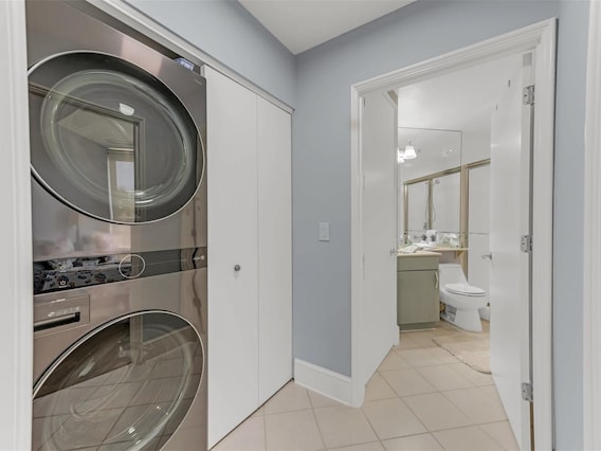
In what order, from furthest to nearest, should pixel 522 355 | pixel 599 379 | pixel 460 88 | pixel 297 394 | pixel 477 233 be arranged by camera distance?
pixel 477 233, pixel 460 88, pixel 297 394, pixel 522 355, pixel 599 379

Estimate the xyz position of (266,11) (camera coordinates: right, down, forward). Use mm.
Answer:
(-194, -1214, 1448)

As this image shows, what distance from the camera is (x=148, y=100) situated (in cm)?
99

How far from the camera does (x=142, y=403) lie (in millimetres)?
975

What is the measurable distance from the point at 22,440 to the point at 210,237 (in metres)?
0.82

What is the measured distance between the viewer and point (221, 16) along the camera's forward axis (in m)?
1.31

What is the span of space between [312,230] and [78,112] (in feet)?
4.34

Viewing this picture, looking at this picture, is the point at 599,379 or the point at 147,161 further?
the point at 147,161

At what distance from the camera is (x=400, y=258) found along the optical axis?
2.79 m

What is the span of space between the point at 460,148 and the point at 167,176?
3.78 m

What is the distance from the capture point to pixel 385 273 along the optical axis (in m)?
2.22

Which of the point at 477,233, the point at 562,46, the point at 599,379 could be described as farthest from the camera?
the point at 477,233

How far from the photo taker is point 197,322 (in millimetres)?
1165

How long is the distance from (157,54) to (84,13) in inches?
8.6

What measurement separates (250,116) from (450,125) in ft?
9.37

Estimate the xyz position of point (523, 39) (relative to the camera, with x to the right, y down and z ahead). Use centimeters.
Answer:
(99, -83, 112)

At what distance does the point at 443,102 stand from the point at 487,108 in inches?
22.2

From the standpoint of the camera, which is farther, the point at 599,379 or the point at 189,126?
the point at 189,126

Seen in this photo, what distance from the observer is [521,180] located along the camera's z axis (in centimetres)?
128

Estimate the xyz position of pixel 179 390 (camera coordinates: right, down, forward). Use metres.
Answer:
(-0.52, 0.70, 1.09)

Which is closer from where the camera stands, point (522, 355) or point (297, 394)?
point (522, 355)

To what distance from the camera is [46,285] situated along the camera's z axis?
0.74m

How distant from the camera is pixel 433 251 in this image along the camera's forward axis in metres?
3.33
